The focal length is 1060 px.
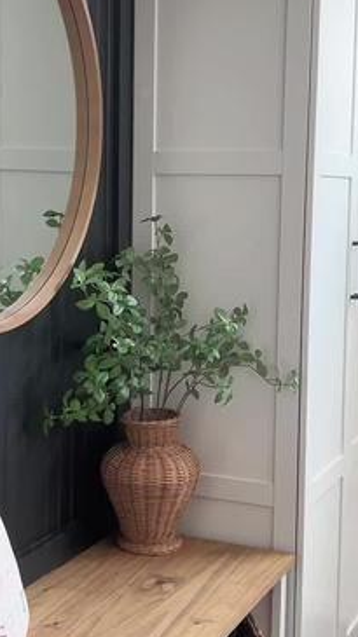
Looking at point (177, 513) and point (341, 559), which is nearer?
point (177, 513)

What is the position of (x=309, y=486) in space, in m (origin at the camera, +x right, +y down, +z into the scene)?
(0.29, 0.37, 2.33)

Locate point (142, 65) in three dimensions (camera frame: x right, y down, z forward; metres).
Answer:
(-0.08, -0.56, 2.32)

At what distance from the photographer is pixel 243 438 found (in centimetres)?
235

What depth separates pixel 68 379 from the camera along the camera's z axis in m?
2.14

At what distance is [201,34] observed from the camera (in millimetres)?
2285

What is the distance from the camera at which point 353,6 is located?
2467mm

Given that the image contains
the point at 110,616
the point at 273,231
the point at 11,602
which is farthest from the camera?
the point at 273,231

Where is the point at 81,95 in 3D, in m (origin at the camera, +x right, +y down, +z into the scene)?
(-0.19, -0.44, 2.07)

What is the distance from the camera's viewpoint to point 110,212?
90.7 inches

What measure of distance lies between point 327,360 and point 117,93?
30.2 inches

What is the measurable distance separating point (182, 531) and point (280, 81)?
1027 mm

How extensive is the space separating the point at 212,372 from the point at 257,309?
0.57ft

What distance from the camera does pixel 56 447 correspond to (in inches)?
84.1

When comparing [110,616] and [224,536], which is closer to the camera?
[110,616]

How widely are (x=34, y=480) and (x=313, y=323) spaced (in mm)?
691

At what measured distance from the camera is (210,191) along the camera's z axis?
232cm

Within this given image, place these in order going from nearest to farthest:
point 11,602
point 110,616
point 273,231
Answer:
point 11,602 < point 110,616 < point 273,231

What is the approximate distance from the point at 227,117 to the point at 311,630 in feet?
3.84

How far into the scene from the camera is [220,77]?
2.28 metres

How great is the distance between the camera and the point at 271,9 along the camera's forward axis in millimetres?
2217

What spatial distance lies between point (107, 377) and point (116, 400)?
0.10m
